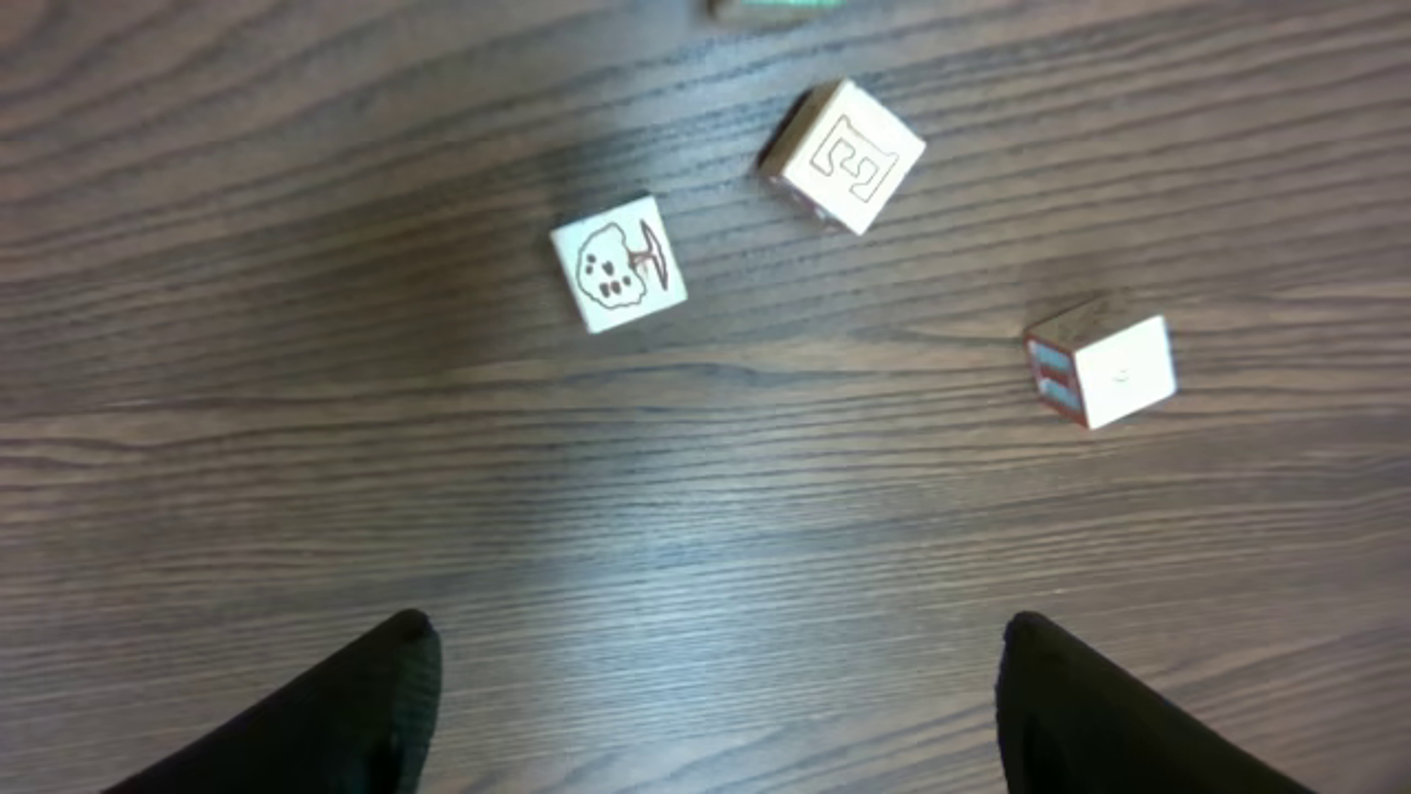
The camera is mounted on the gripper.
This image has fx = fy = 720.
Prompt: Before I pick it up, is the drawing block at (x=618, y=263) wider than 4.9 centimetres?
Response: no

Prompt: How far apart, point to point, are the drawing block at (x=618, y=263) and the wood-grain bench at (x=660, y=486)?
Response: 8.8 centimetres

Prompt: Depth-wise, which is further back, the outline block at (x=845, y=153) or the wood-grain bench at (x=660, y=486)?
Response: the wood-grain bench

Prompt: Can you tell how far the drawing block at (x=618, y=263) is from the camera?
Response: 19.5 centimetres

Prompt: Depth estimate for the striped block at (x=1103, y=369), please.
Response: 22.8 centimetres

